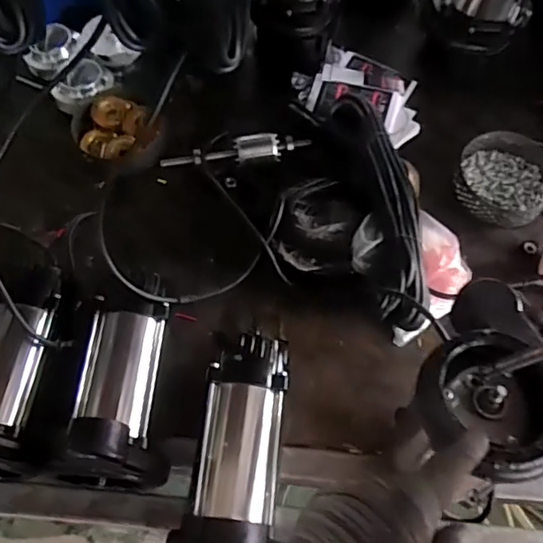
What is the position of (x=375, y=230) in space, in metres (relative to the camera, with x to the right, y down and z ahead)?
(0.129, -0.051, 0.703)

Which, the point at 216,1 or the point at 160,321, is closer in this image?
the point at 216,1

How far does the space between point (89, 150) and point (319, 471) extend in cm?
53.6

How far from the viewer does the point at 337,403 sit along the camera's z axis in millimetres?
702

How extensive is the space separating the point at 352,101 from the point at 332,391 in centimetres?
39.3

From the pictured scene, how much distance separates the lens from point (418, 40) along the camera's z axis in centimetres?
94.7

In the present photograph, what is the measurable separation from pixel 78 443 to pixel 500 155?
27.07 inches

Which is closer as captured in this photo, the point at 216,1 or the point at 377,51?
the point at 216,1

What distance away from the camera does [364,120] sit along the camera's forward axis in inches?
29.71

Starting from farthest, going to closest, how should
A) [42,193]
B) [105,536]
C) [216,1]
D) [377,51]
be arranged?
1. [105,536]
2. [377,51]
3. [42,193]
4. [216,1]

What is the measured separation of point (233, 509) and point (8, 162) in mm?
544

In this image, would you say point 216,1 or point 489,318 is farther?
point 489,318

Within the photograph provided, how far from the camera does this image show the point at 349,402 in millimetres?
705

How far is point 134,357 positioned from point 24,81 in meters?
0.458

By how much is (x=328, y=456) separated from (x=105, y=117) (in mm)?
568

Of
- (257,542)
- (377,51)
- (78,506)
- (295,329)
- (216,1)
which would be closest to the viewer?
(216,1)

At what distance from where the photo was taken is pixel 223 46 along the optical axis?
0.462 metres

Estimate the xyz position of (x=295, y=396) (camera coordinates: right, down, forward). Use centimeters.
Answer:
(2.8, 14.8, 67.4)

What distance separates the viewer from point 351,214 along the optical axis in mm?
738

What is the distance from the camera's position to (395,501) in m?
0.361

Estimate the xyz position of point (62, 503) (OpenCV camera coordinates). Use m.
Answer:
(-0.229, 0.254, 0.623)

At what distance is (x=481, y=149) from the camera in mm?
837

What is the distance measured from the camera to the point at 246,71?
0.898 meters
